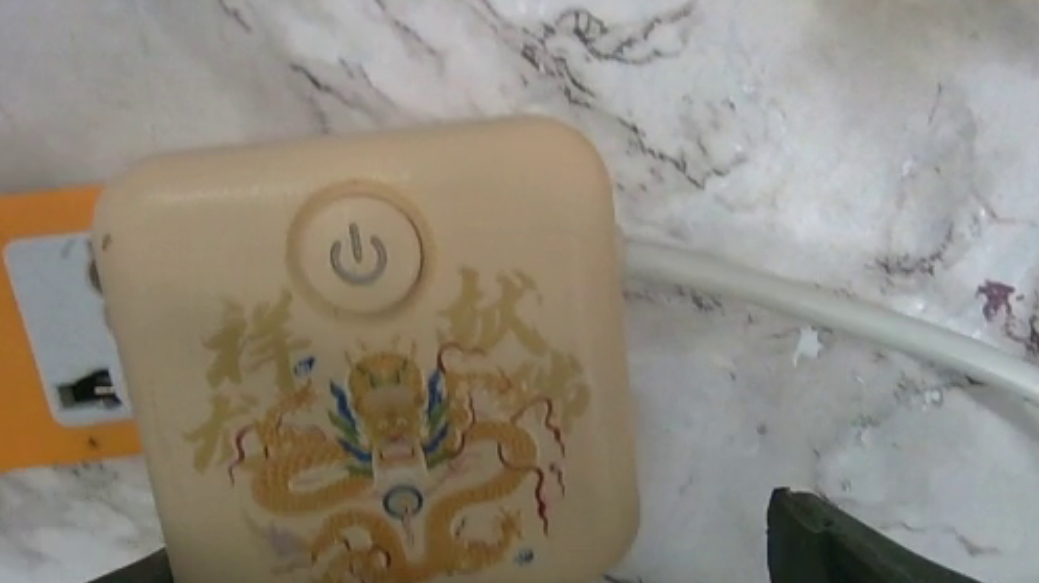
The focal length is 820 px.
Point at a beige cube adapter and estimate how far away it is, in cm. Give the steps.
Location: (368, 327)
Opposite edges: (133, 407), (621, 331)
Size in the image = sqrt((621 - 133)**2 + (407 - 331)**2) = 494 px
True size ~ 5.2 cm
Distance from the camera = focal length * true size / size in the image = 820 * 5.2 / 494 = 8.6 cm
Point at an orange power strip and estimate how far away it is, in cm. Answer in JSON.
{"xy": [7, 370], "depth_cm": 14.5}
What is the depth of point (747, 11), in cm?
16.8
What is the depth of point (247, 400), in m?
0.085
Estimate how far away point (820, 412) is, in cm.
19.6
